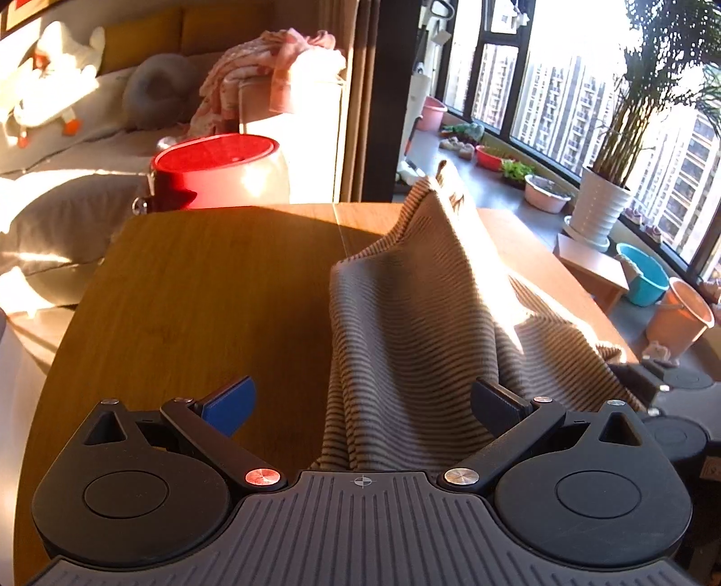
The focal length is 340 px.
- point x=438, y=247-point x=474, y=400 closer to camera: Point x=474, y=400
- point x=570, y=125 vs point x=406, y=139 farther: Point x=570, y=125
- more distant of point x=374, y=158 / point x=233, y=143: Point x=374, y=158
